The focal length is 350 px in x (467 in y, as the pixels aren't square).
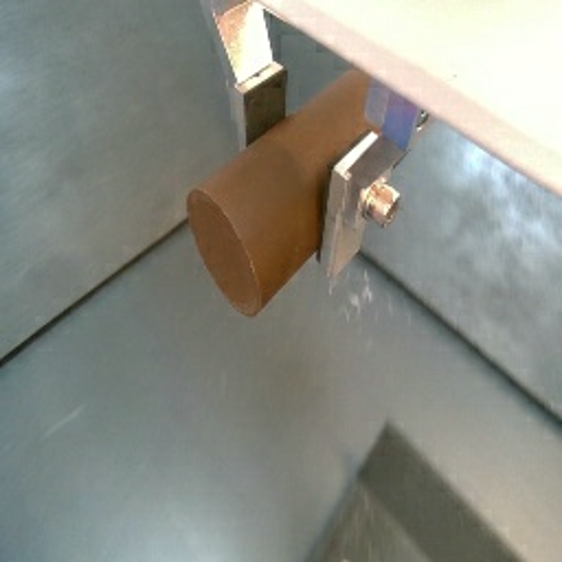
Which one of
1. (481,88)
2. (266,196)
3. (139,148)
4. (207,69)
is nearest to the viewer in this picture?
(481,88)

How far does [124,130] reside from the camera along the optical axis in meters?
0.33

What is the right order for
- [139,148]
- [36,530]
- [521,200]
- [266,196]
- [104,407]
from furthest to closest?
[139,148] → [521,200] → [104,407] → [36,530] → [266,196]

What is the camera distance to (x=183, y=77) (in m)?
0.36

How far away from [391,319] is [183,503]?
218 millimetres

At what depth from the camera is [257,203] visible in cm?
11.9

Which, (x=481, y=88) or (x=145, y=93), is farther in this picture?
(x=145, y=93)

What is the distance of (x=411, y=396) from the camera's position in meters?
0.29

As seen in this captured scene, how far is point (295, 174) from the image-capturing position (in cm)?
12.6

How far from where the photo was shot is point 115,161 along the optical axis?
323 millimetres

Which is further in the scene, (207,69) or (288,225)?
(207,69)

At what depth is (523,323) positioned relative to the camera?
295mm

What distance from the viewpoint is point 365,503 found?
9.53 inches

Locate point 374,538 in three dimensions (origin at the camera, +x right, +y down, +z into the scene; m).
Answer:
(0.068, 0.130, 0.232)

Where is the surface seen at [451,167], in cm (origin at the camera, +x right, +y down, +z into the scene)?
(16.8, -8.3, 32.5)

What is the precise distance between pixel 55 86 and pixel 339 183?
0.970 ft

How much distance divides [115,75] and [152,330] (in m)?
0.18

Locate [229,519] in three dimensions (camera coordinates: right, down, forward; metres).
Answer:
(-0.031, 0.123, 0.238)

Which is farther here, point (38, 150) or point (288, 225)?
point (38, 150)

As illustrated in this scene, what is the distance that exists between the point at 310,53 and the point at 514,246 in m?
0.26

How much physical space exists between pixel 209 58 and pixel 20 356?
0.942 ft

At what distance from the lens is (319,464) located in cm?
26.0
